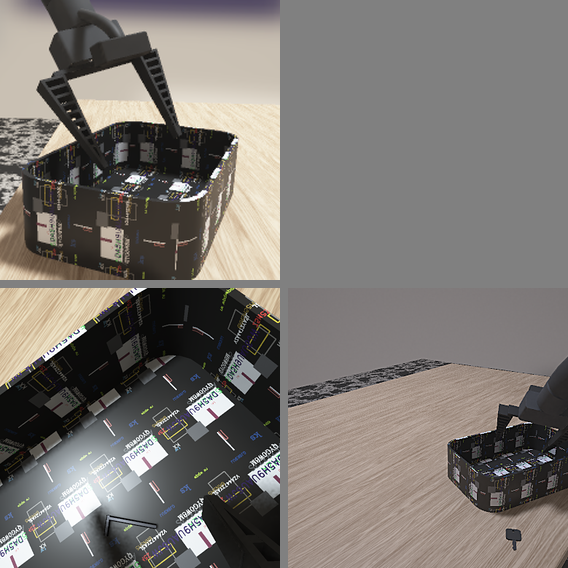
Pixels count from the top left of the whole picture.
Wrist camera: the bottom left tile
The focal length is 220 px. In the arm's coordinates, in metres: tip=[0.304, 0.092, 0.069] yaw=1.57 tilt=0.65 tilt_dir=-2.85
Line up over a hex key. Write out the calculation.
Hex key: pixel (126, 521)
Going straight down, the gripper lands at: (123, 503)
Gap right in the picture ≈ 0.003 m
Gap up in the picture ≈ -0.014 m
Picture right, in the arm's axes = (cos(yaw), sin(yaw)) = (cos(1.57), sin(1.57)) = (0.001, 1.000)
Picture up, in the arm's axes = (-sin(yaw), cos(yaw)) = (-1.000, 0.001)
Move = gap right * picture right + gap up * picture up = 0.003 * (0.001, 1.000) + (-0.014) * (-1.000, 0.001) = (0.014, 0.003) m
New position = tip + move = (0.304, 0.092) + (0.014, 0.003) = (0.318, 0.095) m
Length of the move = sqrt(0.014^2 + 0.003^2) = 0.014 m
Already lined up (within 0.02 m)? 0.014 < 0.02, so yes
